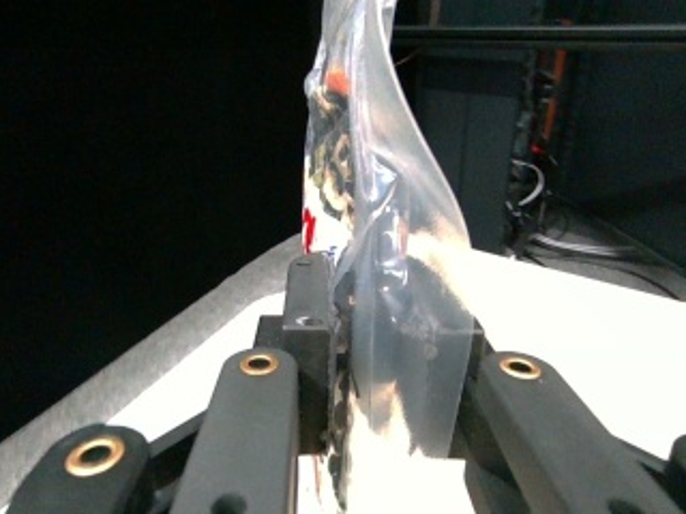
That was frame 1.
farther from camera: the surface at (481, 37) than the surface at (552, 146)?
no
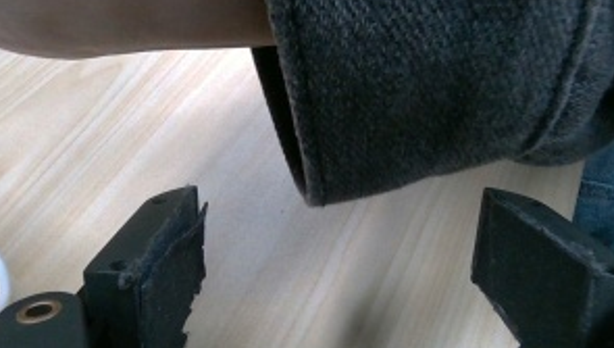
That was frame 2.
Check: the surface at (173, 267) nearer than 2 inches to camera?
no
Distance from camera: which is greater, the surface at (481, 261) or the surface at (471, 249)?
Depth comparison of the surface at (481, 261) and the surface at (471, 249): the farther is the surface at (471, 249).
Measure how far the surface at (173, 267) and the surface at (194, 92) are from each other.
Between the surface at (173, 267) and the surface at (194, 92), the distance is 6.7 inches.
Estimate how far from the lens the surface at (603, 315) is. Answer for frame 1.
The z-distance from the camera to the surface at (603, 315) is 14.4 inches.
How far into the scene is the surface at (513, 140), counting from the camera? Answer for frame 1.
The camera depth at the surface at (513, 140) is 45.4 inches.
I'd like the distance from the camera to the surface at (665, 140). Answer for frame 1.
In camera coordinates, the surface at (665, 140) has a depth of 49.5 inches.
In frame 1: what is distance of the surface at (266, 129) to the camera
The surface at (266, 129) is at a depth of 43.5 inches.
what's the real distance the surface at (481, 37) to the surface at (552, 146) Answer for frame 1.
The segment joining the surface at (481, 37) and the surface at (552, 146) has a length of 29.1 inches.
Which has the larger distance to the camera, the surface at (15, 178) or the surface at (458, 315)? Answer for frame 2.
Comparing the surface at (15, 178) with the surface at (458, 315), the object at greater depth is the surface at (15, 178).
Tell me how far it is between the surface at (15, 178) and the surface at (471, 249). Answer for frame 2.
The real-world distance between the surface at (15, 178) and the surface at (471, 249) is approximately 8.2 inches.
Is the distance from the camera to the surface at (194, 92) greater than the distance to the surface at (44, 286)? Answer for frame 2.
yes
